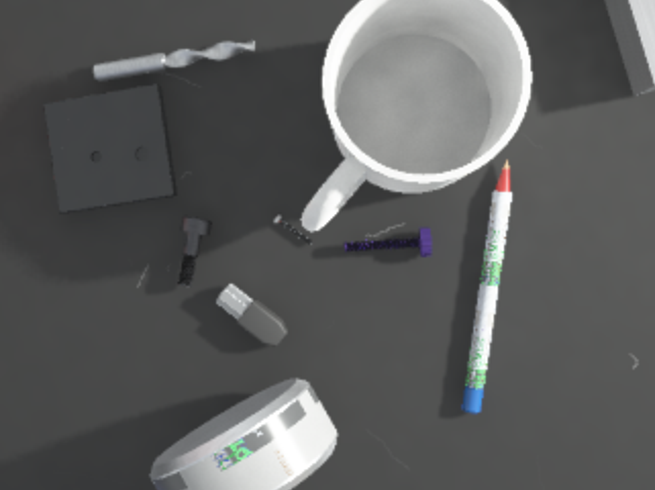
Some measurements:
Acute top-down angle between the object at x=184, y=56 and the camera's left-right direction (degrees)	8 degrees
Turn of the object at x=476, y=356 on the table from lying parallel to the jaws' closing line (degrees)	85 degrees
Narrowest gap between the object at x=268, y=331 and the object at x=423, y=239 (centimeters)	4.7 cm
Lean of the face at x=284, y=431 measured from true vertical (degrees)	48 degrees
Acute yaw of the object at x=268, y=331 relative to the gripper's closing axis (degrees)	35 degrees
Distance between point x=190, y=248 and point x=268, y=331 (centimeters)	5.8 cm
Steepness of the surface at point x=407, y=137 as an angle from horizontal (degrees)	0 degrees
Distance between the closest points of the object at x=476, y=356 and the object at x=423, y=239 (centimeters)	2.6 cm
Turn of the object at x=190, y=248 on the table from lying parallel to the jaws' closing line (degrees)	81 degrees
